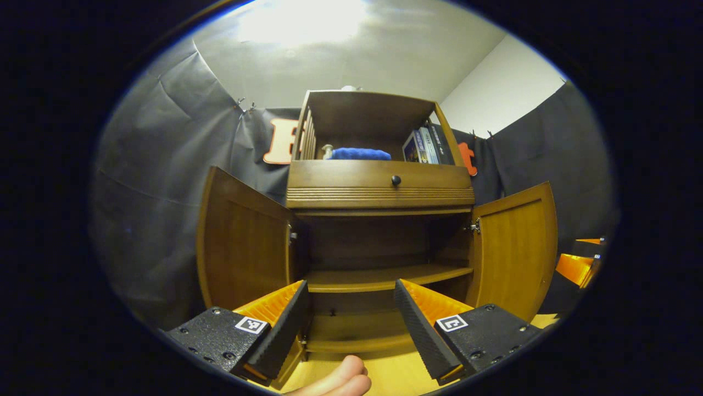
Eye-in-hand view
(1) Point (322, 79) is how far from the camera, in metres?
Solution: Approximately 1.567 m
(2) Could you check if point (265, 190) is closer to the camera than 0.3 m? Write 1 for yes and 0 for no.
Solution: 0
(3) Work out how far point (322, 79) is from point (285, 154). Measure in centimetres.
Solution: Approximately 151.4 cm
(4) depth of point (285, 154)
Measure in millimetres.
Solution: Approximately 837 mm
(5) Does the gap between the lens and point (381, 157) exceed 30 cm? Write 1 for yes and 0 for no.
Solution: 1
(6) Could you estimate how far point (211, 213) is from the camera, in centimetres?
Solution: Approximately 14.1 cm
